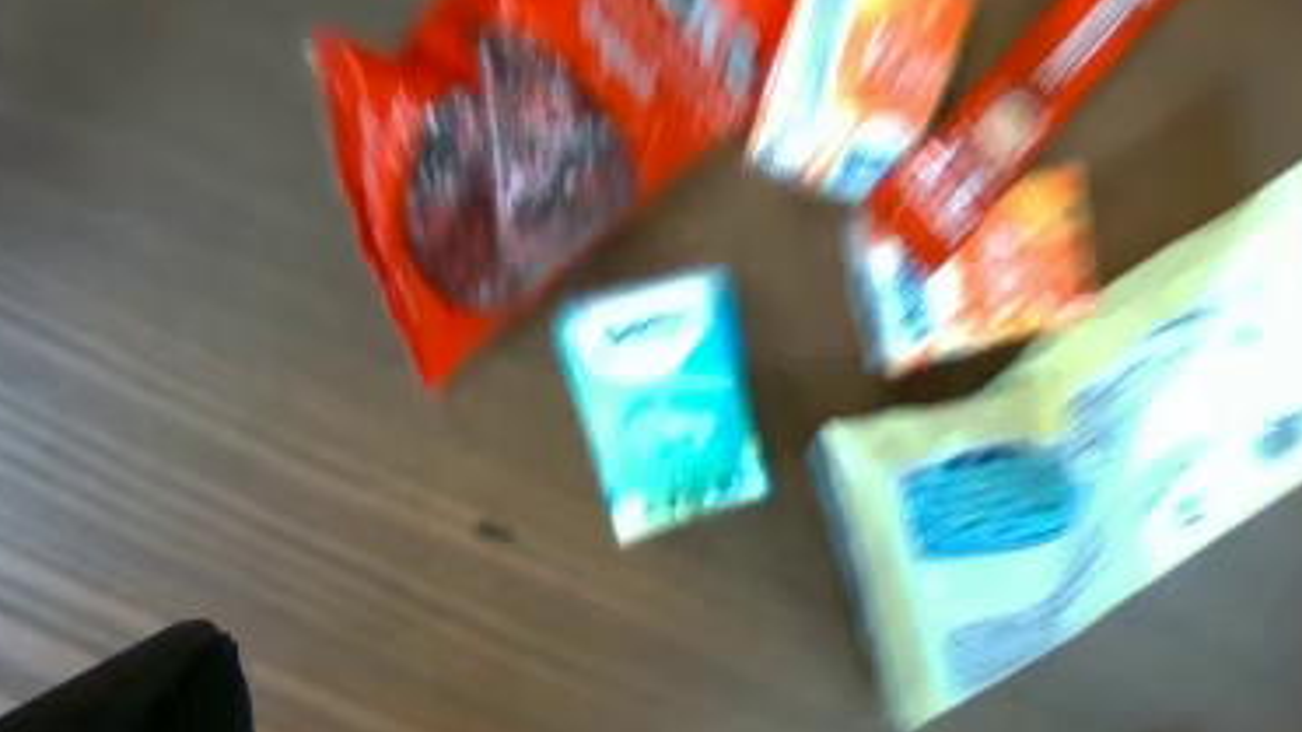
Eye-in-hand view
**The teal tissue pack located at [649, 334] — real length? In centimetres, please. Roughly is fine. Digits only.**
7

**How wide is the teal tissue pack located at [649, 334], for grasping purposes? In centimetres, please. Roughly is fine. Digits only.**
5

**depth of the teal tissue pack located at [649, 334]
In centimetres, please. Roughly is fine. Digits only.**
34

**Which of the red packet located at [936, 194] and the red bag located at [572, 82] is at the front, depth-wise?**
red bag

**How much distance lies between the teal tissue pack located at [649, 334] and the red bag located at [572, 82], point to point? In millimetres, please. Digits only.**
81

